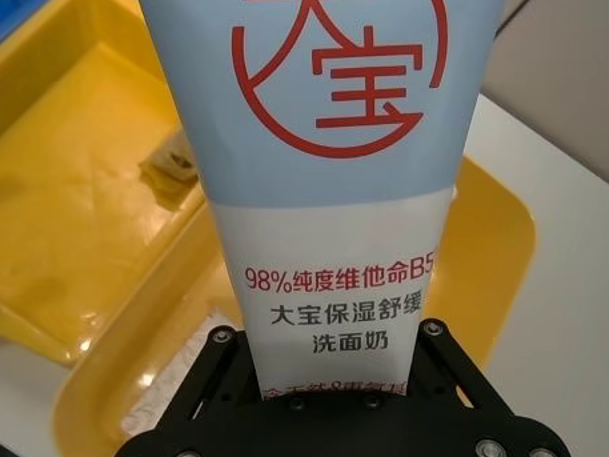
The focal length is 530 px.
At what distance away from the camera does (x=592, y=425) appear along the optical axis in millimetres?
454

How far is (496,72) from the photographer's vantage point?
0.51 m

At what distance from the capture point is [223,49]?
0.08m

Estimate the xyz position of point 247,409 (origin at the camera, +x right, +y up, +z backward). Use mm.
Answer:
(-13, -42, -120)

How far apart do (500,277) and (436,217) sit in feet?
1.01

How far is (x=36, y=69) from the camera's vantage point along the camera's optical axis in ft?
1.30

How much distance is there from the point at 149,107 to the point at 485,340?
0.32 metres

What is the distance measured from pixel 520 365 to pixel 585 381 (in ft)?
0.21

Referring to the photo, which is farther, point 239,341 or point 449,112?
point 239,341

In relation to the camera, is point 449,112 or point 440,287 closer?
point 449,112

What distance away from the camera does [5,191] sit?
39.9 centimetres

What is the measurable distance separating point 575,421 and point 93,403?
393 mm

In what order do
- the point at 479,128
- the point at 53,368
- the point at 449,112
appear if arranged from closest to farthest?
the point at 449,112
the point at 53,368
the point at 479,128

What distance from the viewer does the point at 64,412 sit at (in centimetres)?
28.4

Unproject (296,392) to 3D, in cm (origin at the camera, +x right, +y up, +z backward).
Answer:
(-0.2, -4.0, -12.7)

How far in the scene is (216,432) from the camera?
11.4 cm

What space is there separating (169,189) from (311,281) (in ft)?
1.13

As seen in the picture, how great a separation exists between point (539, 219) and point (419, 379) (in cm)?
41.3

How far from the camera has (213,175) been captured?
0.10 m

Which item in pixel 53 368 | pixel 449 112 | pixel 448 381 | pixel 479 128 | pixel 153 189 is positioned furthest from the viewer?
pixel 479 128

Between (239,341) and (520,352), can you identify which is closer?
(239,341)

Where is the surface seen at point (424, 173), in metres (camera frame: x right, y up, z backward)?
(0.021, 0.010, -0.093)

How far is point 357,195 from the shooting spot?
93 mm
